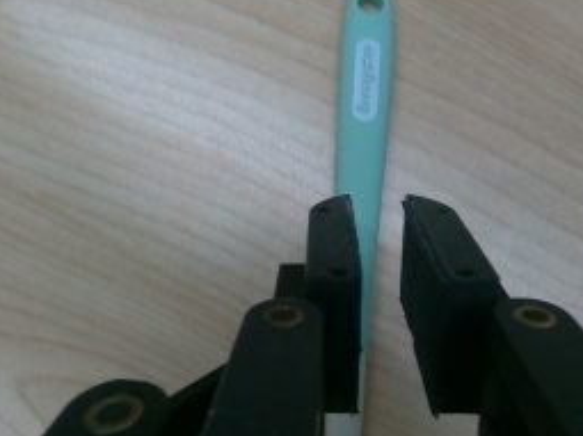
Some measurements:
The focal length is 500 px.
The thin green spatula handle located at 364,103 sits 0.137 metres from the camera.
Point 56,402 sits 0.138 metres from the camera.
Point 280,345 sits 0.065 metres from the camera.
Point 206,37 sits 0.148 metres from the camera.
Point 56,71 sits 0.149 metres from the camera.
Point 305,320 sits 0.070 metres from the camera.
